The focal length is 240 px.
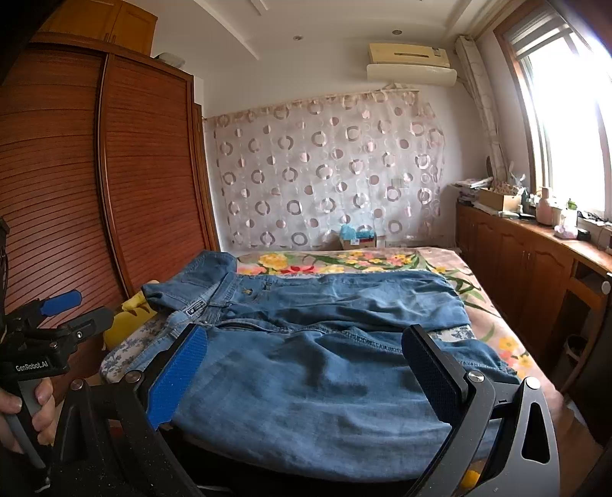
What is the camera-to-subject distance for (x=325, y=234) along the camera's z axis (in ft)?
7.12

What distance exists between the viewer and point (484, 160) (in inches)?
61.98

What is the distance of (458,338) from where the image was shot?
0.32 metres

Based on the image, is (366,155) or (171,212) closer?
(171,212)

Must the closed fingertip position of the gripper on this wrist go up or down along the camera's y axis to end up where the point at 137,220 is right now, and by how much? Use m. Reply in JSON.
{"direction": "up", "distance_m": 0.228}

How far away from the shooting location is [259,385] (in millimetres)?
252

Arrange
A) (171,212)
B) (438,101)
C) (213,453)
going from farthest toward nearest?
(438,101), (171,212), (213,453)

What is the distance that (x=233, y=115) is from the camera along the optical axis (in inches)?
77.60

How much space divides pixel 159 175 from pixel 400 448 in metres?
1.37

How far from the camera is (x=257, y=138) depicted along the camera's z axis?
2.00m

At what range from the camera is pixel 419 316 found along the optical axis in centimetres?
35.9

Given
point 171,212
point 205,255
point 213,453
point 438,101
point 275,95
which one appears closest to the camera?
point 213,453

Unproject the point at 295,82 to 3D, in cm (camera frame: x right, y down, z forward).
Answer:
(-7.0, -166.4, 175.8)

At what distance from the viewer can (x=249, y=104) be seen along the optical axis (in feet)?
6.28

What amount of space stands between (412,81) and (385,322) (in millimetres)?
2199

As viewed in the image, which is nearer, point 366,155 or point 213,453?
point 213,453

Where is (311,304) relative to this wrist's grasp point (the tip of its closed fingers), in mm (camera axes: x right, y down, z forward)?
(14, 44, 307)

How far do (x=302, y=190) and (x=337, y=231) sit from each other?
0.49 meters

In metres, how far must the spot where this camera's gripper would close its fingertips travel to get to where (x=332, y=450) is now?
0.14

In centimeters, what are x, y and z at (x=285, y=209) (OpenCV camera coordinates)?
(-16.9, -47.6, 217.5)

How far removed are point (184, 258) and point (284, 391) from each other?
120.3 centimetres

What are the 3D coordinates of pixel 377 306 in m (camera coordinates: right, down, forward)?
(0.127, 0.078, 0.388)

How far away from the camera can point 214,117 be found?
6.598 feet

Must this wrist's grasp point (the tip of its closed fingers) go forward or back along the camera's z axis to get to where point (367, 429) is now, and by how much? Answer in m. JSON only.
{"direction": "forward", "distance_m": 0.053}

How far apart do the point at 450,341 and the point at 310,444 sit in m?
0.27

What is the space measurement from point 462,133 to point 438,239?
1.04 meters
